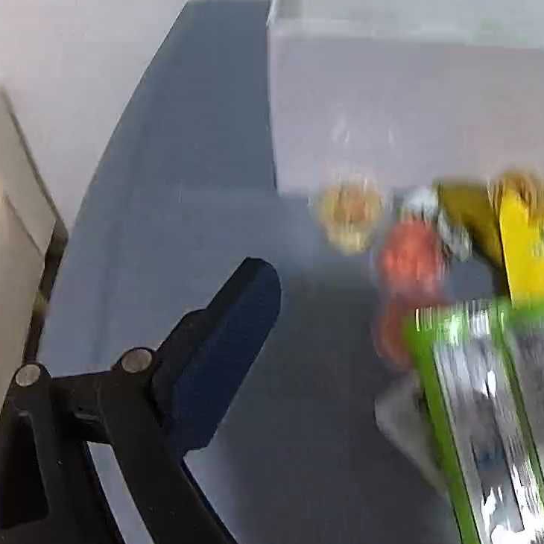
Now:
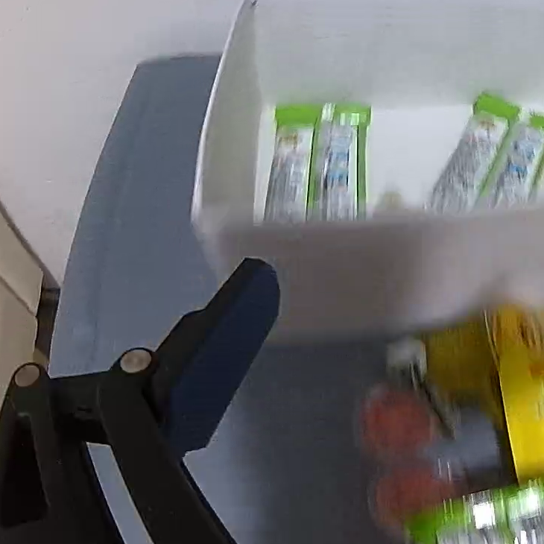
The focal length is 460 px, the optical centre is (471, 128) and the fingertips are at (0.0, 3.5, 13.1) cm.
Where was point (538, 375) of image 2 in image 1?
[534, 222]
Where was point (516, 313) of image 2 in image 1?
[517, 178]
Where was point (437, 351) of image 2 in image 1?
[447, 192]
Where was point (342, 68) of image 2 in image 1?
out of view
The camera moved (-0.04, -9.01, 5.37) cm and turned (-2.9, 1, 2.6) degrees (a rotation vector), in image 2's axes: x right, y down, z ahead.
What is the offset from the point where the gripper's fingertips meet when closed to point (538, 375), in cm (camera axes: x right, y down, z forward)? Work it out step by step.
In image 1: (534, 222)
Lens distortion: too large to triangulate
Depth by eye ~ 21.7 cm
Right of the camera ~ 3.6 cm
Down from the camera ~ 13.1 cm
From the fingertips = (right, down, depth) - fingertips = (3.6, 13.1, 21.7) - (0.0, 3.5, 13.1) = (3.6, 9.6, 8.6) cm
Is that point where the fingertips would close? no
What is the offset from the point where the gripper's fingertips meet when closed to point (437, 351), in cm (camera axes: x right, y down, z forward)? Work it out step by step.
In image 1: (447, 192)
Lens distortion: too large to triangulate
Depth by eye ~ 22.0 cm
Right of the camera ~ -1.7 cm
Down from the camera ~ 11.7 cm
From the fingertips = (right, down, depth) - fingertips = (-1.7, 11.7, 22.0) - (0.0, 3.5, 13.1) = (-1.7, 8.2, 8.9) cm
Is that point where the fingertips would close? no
